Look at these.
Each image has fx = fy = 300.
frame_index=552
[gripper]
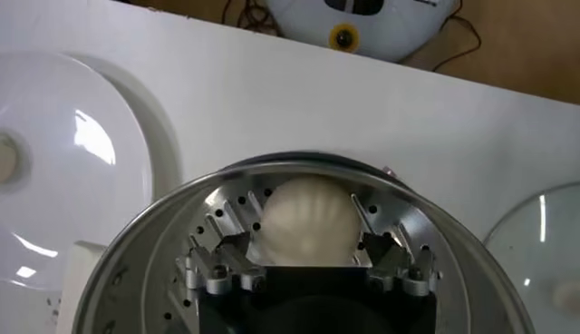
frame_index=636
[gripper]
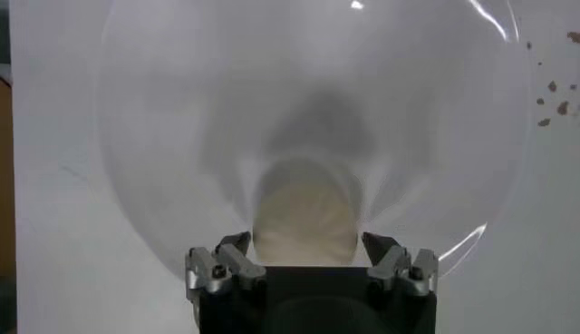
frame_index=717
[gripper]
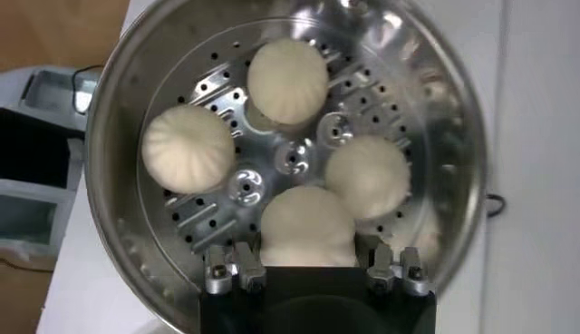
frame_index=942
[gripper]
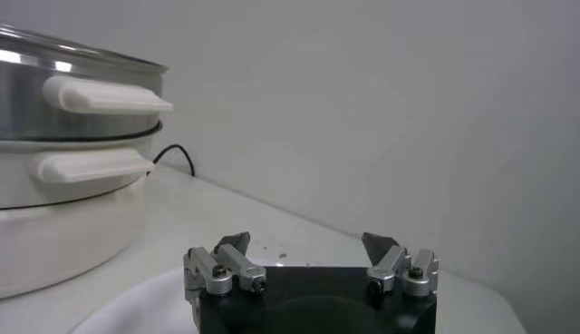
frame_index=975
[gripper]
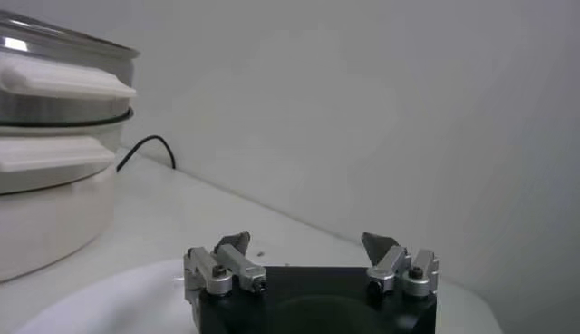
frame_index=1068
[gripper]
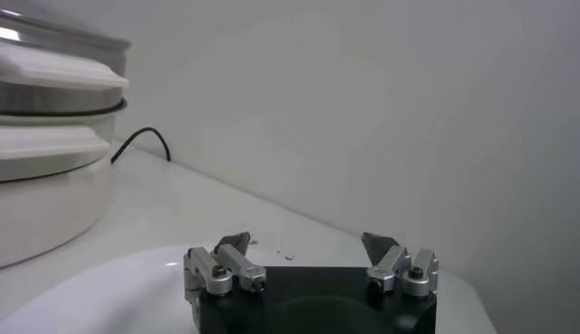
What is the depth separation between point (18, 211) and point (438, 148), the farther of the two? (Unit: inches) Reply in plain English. Close to 8.5 inches.
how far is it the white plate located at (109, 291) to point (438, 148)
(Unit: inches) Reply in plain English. roughly 18.3 inches
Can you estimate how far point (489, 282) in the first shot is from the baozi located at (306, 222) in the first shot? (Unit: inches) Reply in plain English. Somewhere around 4.4 inches.
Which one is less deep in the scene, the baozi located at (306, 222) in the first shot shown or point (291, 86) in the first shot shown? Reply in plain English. The baozi located at (306, 222) in the first shot shown is in front.
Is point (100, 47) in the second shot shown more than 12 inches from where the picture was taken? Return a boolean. false
